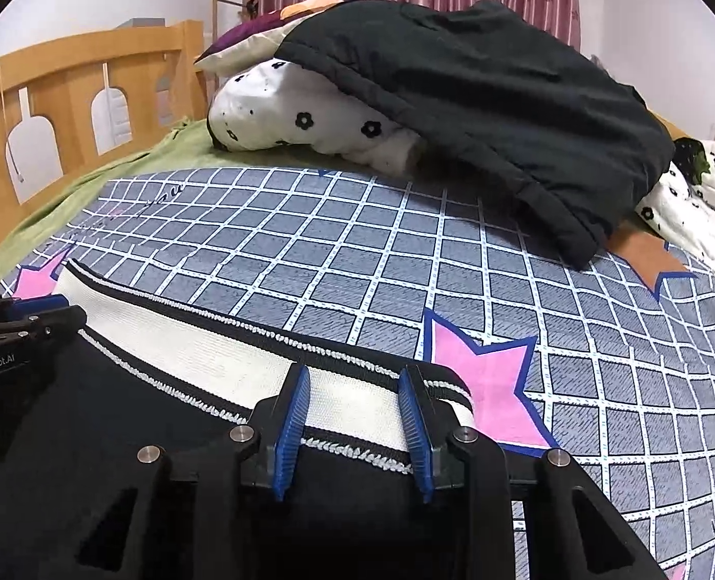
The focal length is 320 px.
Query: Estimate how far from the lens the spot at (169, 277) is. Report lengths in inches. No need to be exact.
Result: ~9in
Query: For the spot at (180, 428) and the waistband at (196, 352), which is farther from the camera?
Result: The waistband at (196, 352)
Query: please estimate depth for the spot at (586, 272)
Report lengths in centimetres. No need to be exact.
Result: ~25cm
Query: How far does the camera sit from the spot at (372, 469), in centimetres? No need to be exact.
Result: ~9cm
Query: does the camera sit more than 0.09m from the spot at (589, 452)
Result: Yes
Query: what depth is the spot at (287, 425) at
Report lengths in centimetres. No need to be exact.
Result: ~8cm
